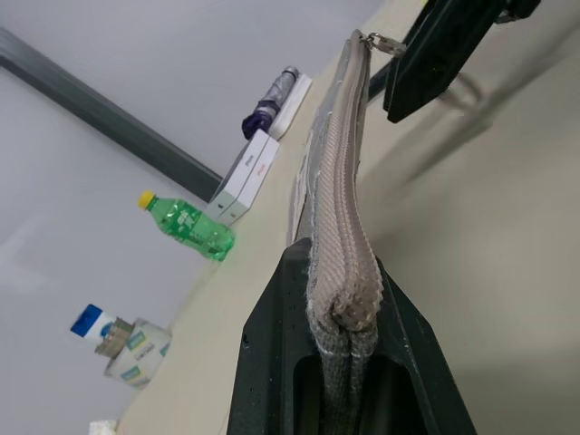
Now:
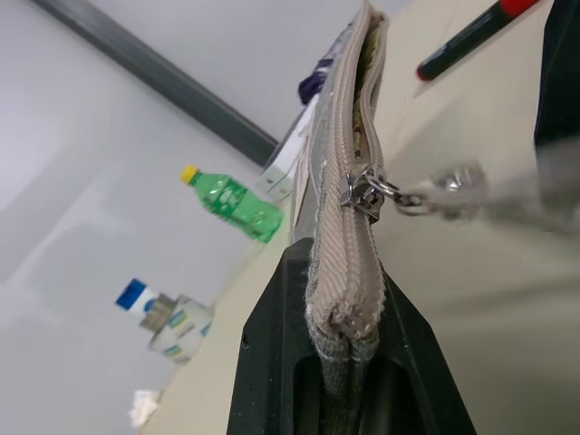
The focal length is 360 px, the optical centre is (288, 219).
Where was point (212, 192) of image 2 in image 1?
[169, 215]
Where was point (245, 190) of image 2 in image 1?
[199, 213]
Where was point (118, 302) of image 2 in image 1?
[72, 329]
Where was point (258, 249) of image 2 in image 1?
[213, 268]
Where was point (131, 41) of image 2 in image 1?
[73, 82]
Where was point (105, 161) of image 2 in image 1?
[44, 198]
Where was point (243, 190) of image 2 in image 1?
[198, 213]
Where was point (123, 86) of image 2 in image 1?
[64, 125]
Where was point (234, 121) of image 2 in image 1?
[178, 158]
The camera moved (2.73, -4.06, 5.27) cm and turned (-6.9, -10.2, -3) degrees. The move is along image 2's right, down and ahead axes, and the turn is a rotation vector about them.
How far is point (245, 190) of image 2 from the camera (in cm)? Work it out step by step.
Same point in image 1: (199, 213)
Lens distortion: small
With the camera's turn undone = (199, 213) rotated by (6.9, 10.2, 3) degrees = (266, 167)
Parallax in y = 167 - 190 = -23 px
Pixels from centre = 167 - 219 = -52 px
Depth = (focal length * move down - pixels from centre * move ahead) / parallax = (360 * (-4.06) - (-52) * 5.27) / (-23) = (-1461.6 - (-274.04)) / (-23) = -1187.56 / (-23) = 51.6 cm
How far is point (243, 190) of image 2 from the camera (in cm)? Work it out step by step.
Same point in image 1: (198, 213)
Lens distortion: small
With the camera's turn undone = (198, 213) rotated by (6.9, 10.2, 3) degrees = (265, 167)
Parallax in y = 167 - 190 = -23 px
Pixels from centre = 167 - 219 = -52 px
Depth = (focal length * move down - pixels from centre * move ahead) / parallax = (360 * (-4.06) - (-52) * 5.27) / (-23) = (-1461.6 - (-274.04)) / (-23) = -1187.56 / (-23) = 51.6 cm
